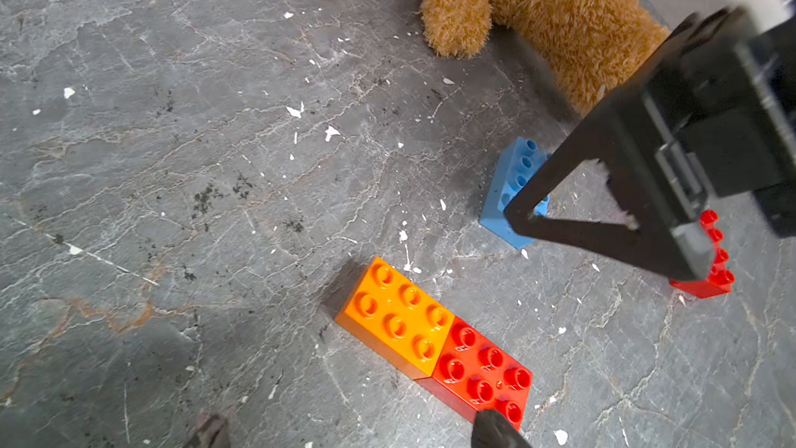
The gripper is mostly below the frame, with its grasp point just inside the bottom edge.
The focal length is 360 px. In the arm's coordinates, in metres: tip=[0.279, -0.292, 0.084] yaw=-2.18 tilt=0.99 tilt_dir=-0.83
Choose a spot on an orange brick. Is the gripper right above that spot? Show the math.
Orange brick: pixel (390, 315)
Where the gripper would land: (302, 439)
Gap right in the image ~ 0.035 m
Gap up in the image ~ 0.048 m
Image right, in the arm's axes = (cos(yaw), sin(yaw)) = (cos(-2.18), sin(-2.18)) = (-0.572, -0.820)
Image up, in the arm's axes = (-sin(yaw), cos(yaw)) = (0.820, -0.572)
Move = gap right * image right + gap up * image up = 0.035 * (-0.572, -0.820) + 0.048 * (0.820, -0.572) = (0.019, -0.056) m
Target = tip + move = (0.279, -0.292) + (0.019, -0.056) = (0.298, -0.348) m
Length of the move = sqrt(0.019**2 + (-0.056)**2) = 0.059 m
Lined up (within 0.02 m)? 0.059 >= 0.02, so no
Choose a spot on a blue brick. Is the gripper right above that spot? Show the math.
Blue brick: pixel (521, 159)
Where the gripper would land: (302, 439)
Gap right in the image ~ 0.127 m
Gap up in the image ~ 0.150 m
Image right, in the arm's axes = (cos(yaw), sin(yaw)) = (cos(-2.18), sin(-2.18)) = (-0.572, -0.820)
Image up, in the arm's axes = (-sin(yaw), cos(yaw)) = (0.820, -0.572)
Move = gap right * image right + gap up * image up = 0.127 * (-0.572, -0.820) + 0.150 * (0.820, -0.572) = (0.050, -0.190) m
Target = tip + move = (0.279, -0.292) + (0.050, -0.190) = (0.329, -0.482) m
Length of the move = sqrt(0.050**2 + (-0.190)**2) = 0.196 m
Lined up (within 0.02 m)? 0.196 >= 0.02, so no
